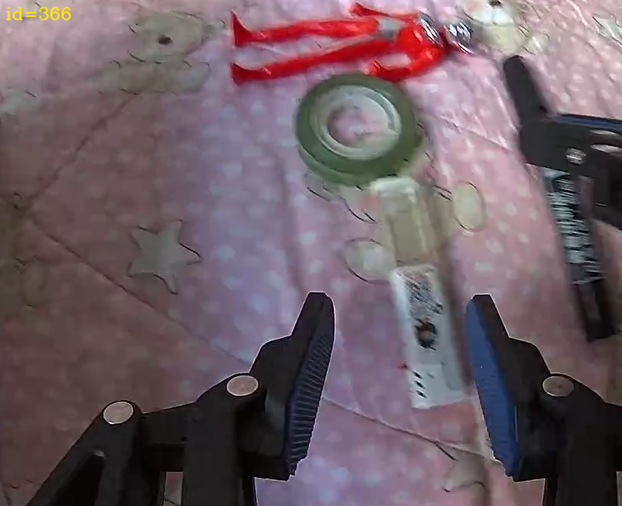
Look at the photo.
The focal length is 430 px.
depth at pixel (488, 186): 16 cm
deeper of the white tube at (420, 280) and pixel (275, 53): Pixel (275, 53)
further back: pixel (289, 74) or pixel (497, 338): Pixel (289, 74)
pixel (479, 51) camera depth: 18 cm
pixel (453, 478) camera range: 12 cm
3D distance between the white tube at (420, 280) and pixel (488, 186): 5 cm
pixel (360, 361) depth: 14 cm
